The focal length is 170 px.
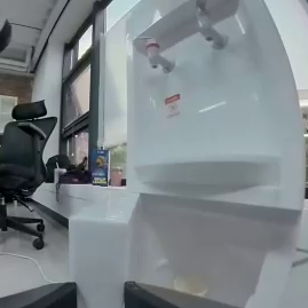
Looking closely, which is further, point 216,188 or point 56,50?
point 56,50

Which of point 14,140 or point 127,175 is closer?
point 127,175

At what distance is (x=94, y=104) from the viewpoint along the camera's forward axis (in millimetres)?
1610

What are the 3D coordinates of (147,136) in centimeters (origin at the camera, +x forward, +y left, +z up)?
(36.0, 1.3, 3.5)

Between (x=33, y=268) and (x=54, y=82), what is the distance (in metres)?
2.460

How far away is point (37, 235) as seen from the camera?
0.769m

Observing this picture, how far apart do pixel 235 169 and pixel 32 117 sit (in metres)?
1.598

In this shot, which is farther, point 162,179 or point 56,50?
point 56,50

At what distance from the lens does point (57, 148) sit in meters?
2.169

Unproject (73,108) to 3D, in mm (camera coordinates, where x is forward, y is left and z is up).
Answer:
(2134, 1003, 641)

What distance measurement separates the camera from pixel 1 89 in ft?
7.805

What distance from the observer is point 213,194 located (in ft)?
0.771

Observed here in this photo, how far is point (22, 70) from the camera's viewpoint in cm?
254.4

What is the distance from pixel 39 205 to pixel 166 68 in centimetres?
227.2

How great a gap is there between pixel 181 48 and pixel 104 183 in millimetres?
1070

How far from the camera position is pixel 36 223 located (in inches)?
42.54

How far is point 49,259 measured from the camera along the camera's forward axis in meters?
0.665
